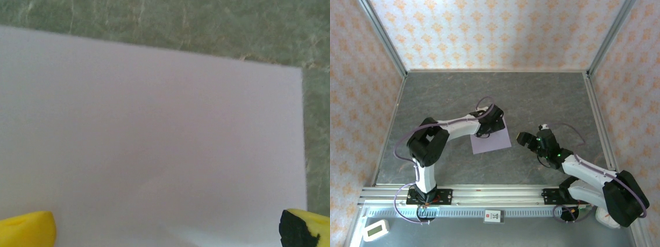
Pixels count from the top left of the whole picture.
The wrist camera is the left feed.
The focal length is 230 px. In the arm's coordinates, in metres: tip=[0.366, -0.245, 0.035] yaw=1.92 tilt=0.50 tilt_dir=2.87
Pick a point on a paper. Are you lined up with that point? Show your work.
Paper: pixel (154, 142)
Where the gripper would land: (154, 205)
Gap right in the picture ~ 0.001 m
Gap up in the picture ~ 0.032 m
Picture right, in the arm's axes = (cos(yaw), sin(yaw)) = (cos(1.92), sin(1.92)) = (-0.342, 0.940)
Picture up, in the arm's axes = (-sin(yaw), cos(yaw)) = (-0.940, -0.342)
Move = gap right * picture right + gap up * picture up = 0.001 * (-0.342, 0.940) + 0.032 * (-0.940, -0.342) = (-0.030, -0.010) m
Target = tip + move = (0.366, -0.245) + (-0.030, -0.010) = (0.336, -0.255) m
Distance to move = sqrt((-0.030)**2 + (-0.010)**2) = 0.032 m
Lined up (within 0.02 m)? 0.032 >= 0.02, so no
